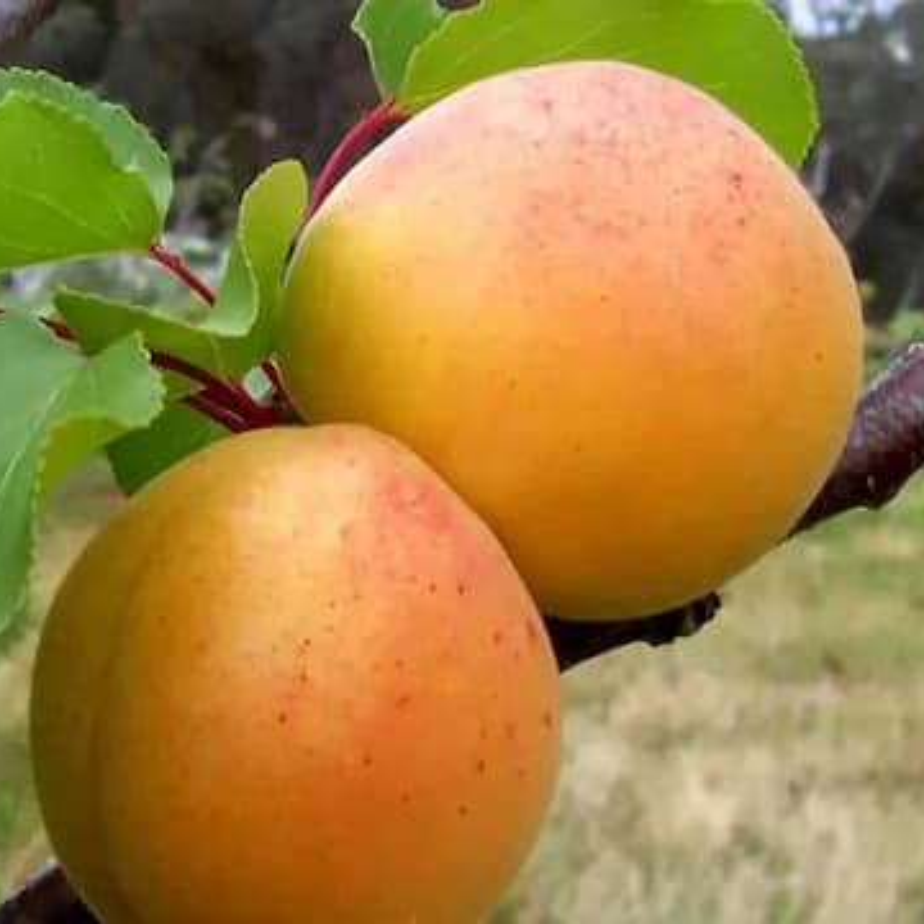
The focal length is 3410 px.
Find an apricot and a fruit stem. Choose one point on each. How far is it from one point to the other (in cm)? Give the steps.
Apricot: pixel (586, 329), depth ~ 30.0 cm
Fruit stem: pixel (206, 401), depth ~ 32.0 cm
Gap across the image ~ 3.4 cm
Depth gap = 32.0 - 30.0 = 2.0 cm
Distance = sqrt(gap across the image**2 + depth gap**2) = sqrt(3.4**2 + 2.0**2) = 3.9 cm
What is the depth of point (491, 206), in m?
0.30
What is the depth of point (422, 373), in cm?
30.3
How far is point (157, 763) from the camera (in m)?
0.29
